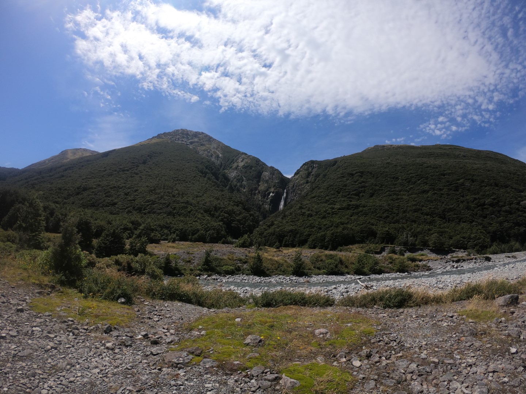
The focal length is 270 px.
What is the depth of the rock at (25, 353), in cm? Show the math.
Edge pixels: (17, 355), (33, 351)
Real span ≈ 36.5 cm
Span in the image = √((33 - 17)² + (355 - 351)²) = 16 px
Depth = focal length × real span / span in the image = 270 × 36.5 / 16 = 615.9 cm
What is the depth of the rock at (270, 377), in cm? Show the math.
Edge pixels: (262, 378), (280, 377)
Real span ≈ 39.8 cm
Span in the image = √((280 - 262)² + (378 - 377)²) = 18 px
Depth = focal length × real span / span in the image = 270 × 39.8 / 18 = 597.0 cm
